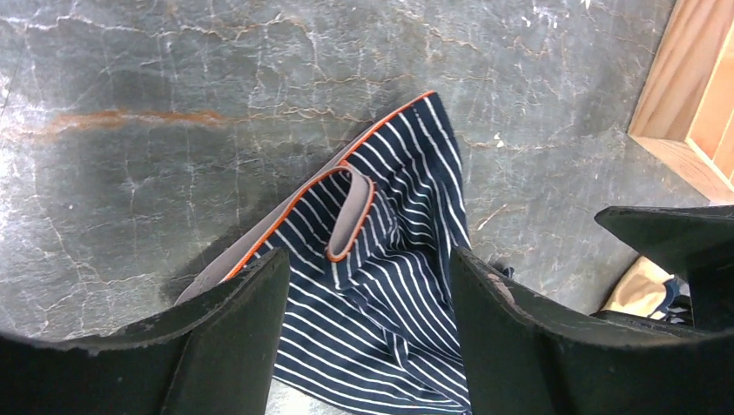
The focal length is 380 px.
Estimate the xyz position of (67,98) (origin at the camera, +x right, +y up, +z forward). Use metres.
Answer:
(-0.098, 0.036, 0.123)

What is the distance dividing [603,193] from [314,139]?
331 mm

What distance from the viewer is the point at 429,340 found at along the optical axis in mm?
238

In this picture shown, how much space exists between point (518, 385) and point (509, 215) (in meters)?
0.228

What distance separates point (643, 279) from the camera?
45.9 cm

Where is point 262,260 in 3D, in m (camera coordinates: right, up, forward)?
(-0.035, -0.018, 0.126)

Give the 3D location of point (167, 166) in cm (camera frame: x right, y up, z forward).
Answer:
(-7.7, 1.6, 14.5)

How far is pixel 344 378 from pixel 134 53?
0.614 feet

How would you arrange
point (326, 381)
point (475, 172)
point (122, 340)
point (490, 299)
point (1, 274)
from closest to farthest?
point (122, 340), point (490, 299), point (1, 274), point (326, 381), point (475, 172)

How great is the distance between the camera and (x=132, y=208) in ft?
0.468

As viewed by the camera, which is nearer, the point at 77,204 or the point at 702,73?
the point at 77,204

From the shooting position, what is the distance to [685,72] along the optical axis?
0.337 m

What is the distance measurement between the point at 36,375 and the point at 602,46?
14.77 inches

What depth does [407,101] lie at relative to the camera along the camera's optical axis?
0.203 m

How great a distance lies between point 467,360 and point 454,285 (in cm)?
2.6

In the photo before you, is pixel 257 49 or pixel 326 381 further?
pixel 326 381

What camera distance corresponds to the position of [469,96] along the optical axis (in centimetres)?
22.8

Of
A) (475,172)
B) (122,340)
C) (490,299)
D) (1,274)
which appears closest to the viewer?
(122,340)

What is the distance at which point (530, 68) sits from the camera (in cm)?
25.5

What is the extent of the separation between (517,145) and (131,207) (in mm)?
240

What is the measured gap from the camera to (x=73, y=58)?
12.1cm

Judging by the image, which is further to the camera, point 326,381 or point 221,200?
point 326,381

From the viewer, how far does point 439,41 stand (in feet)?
0.667
